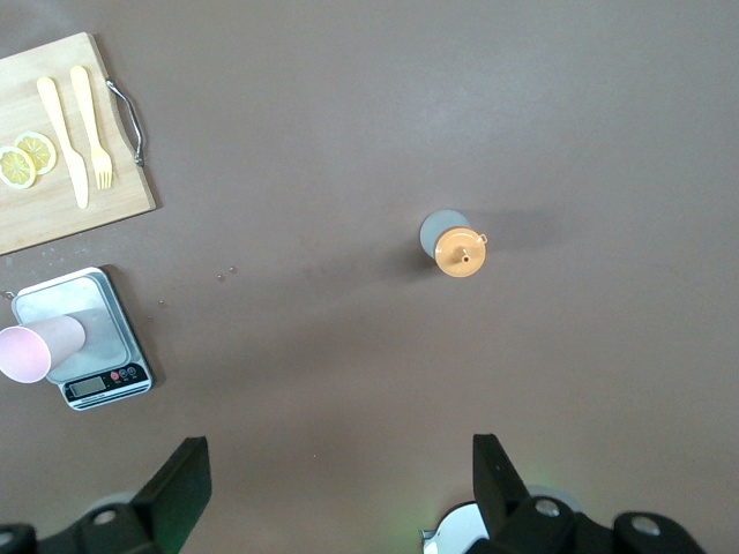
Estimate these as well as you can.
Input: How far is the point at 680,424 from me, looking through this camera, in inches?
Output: Maybe 26.2 inches.
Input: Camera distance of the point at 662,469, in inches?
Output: That's 26.9 inches.
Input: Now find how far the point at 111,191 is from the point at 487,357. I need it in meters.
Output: That's roughly 0.588 meters.
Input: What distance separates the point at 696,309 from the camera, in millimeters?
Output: 627 millimeters, roughly.
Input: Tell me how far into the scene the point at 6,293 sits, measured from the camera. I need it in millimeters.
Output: The point at 6,293 sits about 677 millimeters away.
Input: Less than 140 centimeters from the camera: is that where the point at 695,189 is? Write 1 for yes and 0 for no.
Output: 1
